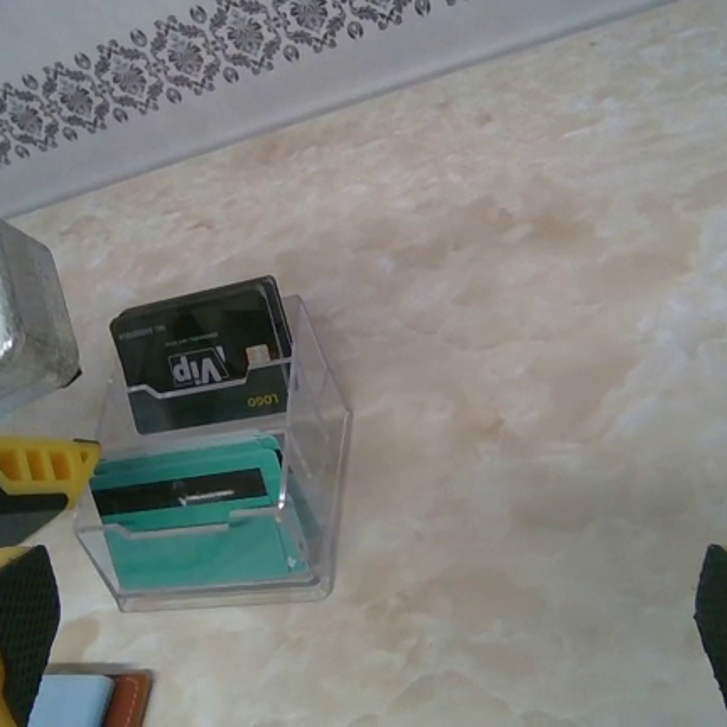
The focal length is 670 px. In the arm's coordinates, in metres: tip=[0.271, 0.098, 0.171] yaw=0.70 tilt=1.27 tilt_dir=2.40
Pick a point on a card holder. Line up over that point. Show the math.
Card holder: pixel (113, 702)
Where the gripper would land: below the picture
Gap right in the picture ~ -0.173 m
Gap up in the picture ~ 0.043 m
Picture right, in the arm's axes = (cos(yaw), sin(yaw)) = (cos(0.70), sin(0.70)) = (0.765, 0.644)
Picture up, in the arm's axes = (-sin(yaw), cos(yaw)) = (-0.644, 0.765)
Move = gap right * picture right + gap up * picture up = -0.173 * (0.765, 0.644) + 0.043 * (-0.644, 0.765) = (-0.160, -0.079) m
Target = tip + move = (0.271, 0.098) + (-0.160, -0.079) = (0.111, 0.019) m
Distance to move = sqrt((-0.160)**2 + (-0.079)**2) = 0.178 m
Lined up before moving (within 0.02 m)? 0.178 >= 0.02, so no
